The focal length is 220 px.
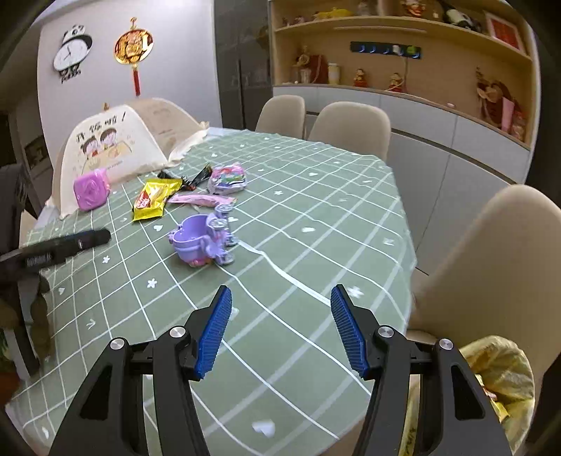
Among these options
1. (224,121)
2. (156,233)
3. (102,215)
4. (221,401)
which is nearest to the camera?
(221,401)

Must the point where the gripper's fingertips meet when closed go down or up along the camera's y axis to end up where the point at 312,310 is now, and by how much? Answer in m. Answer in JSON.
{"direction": "down", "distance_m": 0.030}

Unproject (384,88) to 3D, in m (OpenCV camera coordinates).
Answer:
(0.641, -0.914, 1.001)

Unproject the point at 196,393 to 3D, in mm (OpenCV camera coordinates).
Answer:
(-65, 122, 125)

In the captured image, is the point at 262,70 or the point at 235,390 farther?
the point at 262,70

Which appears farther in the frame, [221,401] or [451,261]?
[451,261]

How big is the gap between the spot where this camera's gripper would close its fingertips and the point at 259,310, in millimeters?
69

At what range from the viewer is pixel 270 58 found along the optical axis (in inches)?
46.83

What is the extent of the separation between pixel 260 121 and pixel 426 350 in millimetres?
1448

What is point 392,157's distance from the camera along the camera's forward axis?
0.98m

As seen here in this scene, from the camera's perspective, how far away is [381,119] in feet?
2.33

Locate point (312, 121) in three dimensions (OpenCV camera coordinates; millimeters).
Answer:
(194, -702, 1195)

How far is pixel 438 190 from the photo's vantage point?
86.1cm

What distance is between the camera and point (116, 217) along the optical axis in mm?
323

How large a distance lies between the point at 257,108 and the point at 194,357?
186.9 cm

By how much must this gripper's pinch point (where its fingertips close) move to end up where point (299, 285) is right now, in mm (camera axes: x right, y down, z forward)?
(17, 12, 79)

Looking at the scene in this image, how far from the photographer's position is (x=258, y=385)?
5.26 inches

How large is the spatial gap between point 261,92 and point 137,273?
5.626 ft

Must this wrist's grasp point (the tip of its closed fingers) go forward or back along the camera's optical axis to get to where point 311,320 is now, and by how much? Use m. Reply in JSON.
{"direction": "forward", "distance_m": 0.048}

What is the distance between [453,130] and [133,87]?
230.6 cm

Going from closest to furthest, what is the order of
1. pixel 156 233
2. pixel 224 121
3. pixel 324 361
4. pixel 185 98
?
pixel 324 361 → pixel 156 233 → pixel 185 98 → pixel 224 121

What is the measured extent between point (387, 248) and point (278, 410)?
21.5cm

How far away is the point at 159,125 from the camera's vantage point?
64.8 centimetres

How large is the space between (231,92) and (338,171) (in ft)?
6.03

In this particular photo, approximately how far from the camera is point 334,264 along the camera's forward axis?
229 mm

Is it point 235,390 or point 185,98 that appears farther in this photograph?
point 185,98

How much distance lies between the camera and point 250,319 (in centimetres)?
18.0
